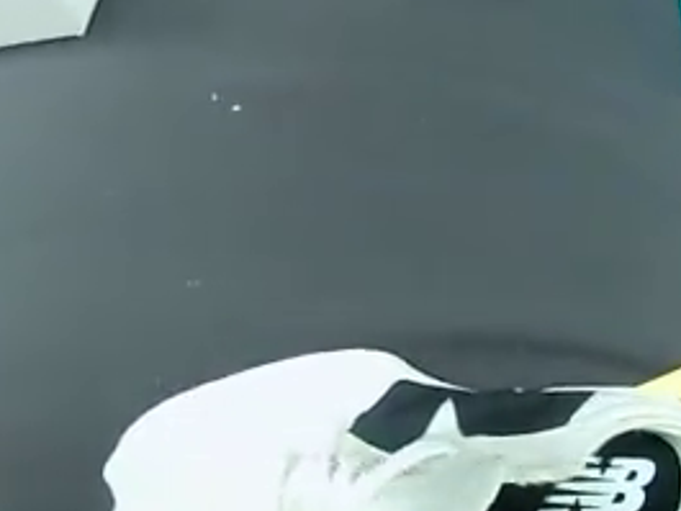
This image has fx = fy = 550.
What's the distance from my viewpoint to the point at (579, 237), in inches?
10.9 in
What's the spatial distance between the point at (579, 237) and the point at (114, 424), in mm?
266 mm
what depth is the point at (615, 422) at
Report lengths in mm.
177 mm
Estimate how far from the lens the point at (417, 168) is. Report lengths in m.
0.283 m
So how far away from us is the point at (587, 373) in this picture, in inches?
10.3 in
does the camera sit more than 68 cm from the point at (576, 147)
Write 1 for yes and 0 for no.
0
